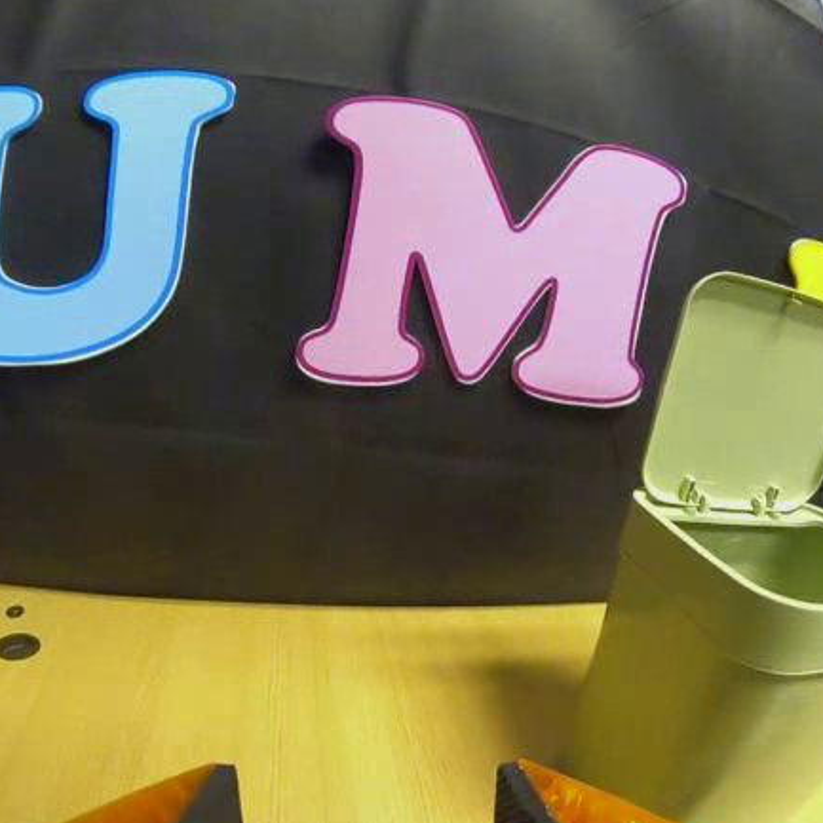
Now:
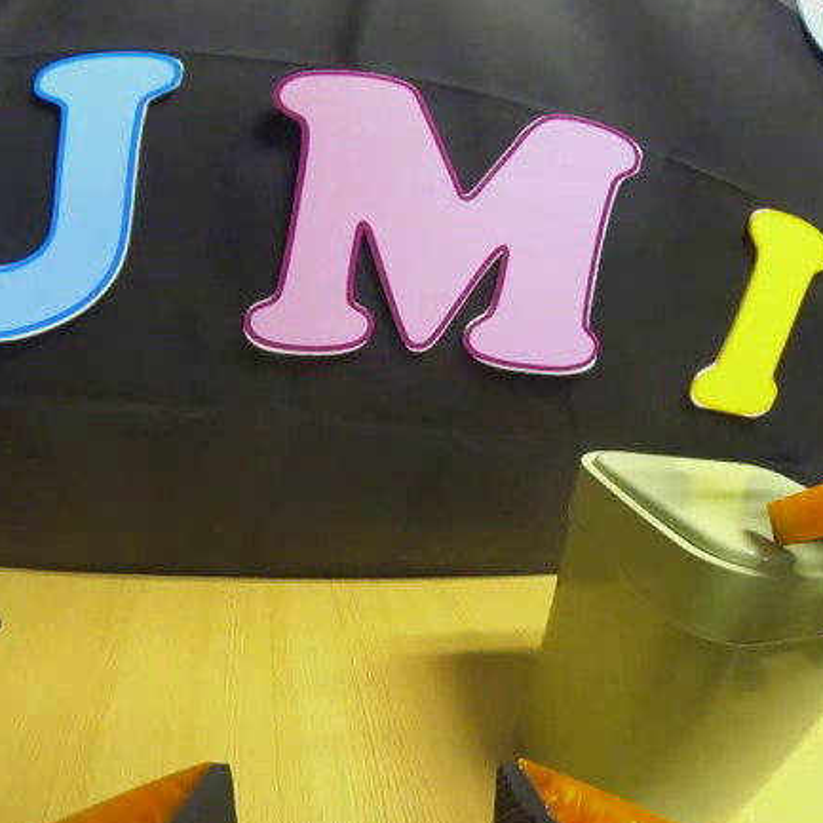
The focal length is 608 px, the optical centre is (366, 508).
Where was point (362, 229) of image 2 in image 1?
[414, 259]
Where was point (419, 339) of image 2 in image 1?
[469, 371]
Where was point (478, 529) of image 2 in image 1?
[520, 558]
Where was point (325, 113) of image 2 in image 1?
[379, 140]
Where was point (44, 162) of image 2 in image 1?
[95, 182]
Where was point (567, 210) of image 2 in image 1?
[614, 242]
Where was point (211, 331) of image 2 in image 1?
[263, 359]
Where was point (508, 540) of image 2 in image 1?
[556, 570]
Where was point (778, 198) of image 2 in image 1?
[816, 227]
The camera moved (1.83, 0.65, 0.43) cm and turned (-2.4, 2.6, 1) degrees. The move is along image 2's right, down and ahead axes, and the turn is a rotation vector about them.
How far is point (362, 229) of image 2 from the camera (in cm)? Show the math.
Match in image 1: (414, 259)
Lens distortion: too large to triangulate
Depth by eye ~ 47.8 cm
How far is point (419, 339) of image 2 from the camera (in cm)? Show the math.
Match in image 1: (469, 371)
Lens distortion: too large to triangulate
Depth by eye ~ 54.0 cm
